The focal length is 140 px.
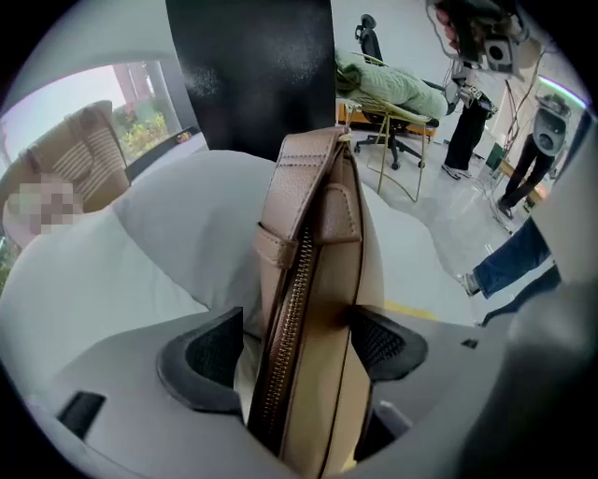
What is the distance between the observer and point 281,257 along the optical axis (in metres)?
0.080

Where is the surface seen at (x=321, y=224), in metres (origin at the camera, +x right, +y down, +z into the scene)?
(0.012, -0.009, 0.081)

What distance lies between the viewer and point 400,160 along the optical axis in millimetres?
1063

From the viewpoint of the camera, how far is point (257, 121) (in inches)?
10.85

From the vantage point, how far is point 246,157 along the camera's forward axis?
18.3 centimetres

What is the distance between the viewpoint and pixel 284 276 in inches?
3.30

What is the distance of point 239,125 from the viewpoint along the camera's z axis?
279mm

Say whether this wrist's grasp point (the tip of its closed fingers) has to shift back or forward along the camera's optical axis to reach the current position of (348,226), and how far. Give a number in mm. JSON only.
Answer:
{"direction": "back", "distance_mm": 30}

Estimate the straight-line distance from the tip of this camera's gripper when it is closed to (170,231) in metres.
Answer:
0.150

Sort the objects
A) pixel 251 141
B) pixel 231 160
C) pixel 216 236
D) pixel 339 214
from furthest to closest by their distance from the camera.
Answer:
pixel 251 141 → pixel 231 160 → pixel 216 236 → pixel 339 214

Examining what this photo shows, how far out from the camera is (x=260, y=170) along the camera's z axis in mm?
179

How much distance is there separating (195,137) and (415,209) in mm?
1230

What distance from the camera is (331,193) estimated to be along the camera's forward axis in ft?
0.262

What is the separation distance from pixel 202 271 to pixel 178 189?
9.3 centimetres

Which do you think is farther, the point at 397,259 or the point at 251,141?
the point at 251,141

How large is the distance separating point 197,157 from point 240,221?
0.368 ft

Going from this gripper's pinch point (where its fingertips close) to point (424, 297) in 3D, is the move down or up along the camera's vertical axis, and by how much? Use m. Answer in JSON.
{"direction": "down", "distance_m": 0.065}

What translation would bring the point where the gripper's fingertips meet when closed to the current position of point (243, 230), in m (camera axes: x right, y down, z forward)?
(-0.069, -0.062, 0.033)

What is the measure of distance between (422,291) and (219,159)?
1.376 ft

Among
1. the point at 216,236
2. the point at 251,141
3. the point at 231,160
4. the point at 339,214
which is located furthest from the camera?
the point at 251,141

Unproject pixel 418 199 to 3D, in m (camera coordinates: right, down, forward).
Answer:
(0.742, -0.249, 0.722)

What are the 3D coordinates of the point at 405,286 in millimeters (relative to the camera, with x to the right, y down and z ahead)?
(203, 92, 227)

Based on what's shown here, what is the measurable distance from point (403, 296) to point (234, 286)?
0.278m

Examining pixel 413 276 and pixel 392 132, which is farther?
pixel 392 132

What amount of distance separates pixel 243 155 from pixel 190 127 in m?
0.810

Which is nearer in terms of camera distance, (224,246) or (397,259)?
(224,246)

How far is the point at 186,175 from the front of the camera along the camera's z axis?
12.8cm
